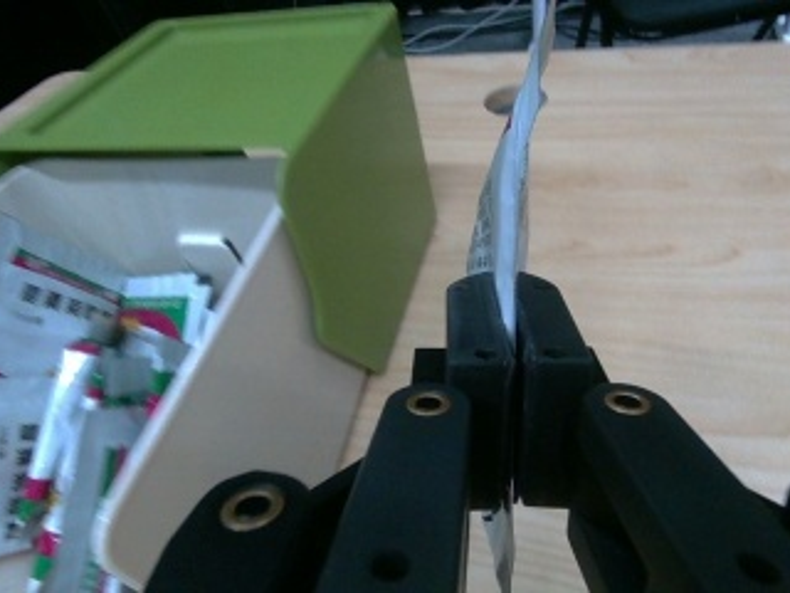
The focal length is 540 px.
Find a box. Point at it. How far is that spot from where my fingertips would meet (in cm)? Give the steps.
Where the fingertips would meet: pixel (486, 327), depth: about 11.2 cm
Box: pixel (230, 132), depth: about 18.7 cm
Ahead = object depth - fingertip depth = 18.7 - 11.2 = 7.5 cm
Right of the fingertips: about -8.3 cm
Down from the fingertips: about -6.4 cm
Distance = sqrt(ahead^2 + right^2 + down^2) = sqrt(7.5^2 + (-8.3)^2 + (-6.4)^2) = 12.9 cm
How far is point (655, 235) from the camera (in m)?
0.30
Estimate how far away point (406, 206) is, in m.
0.28
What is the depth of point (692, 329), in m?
0.26
